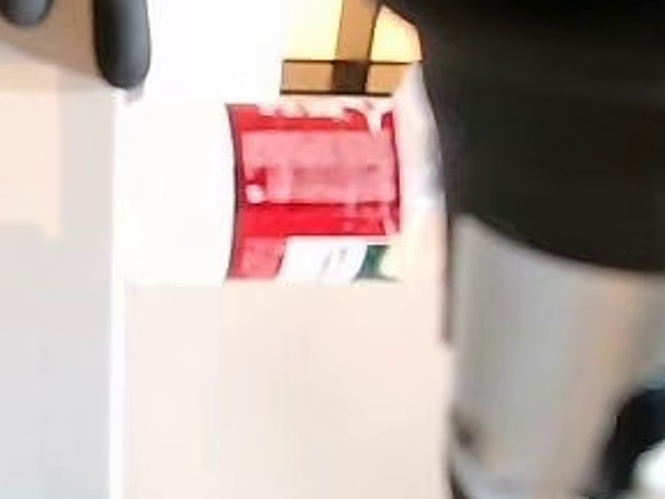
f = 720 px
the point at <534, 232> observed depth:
3.0 in
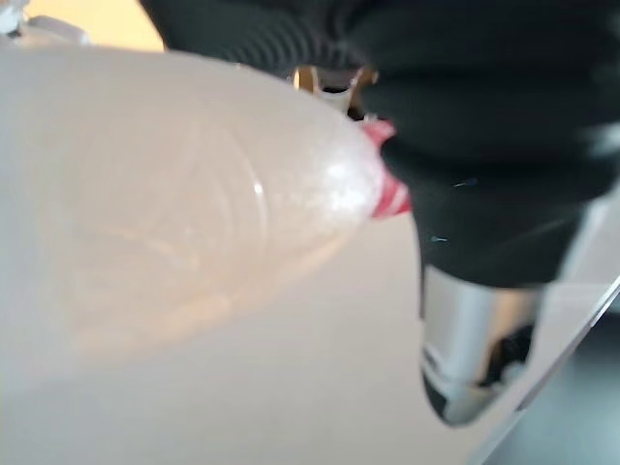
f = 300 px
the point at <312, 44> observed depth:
2.8 in
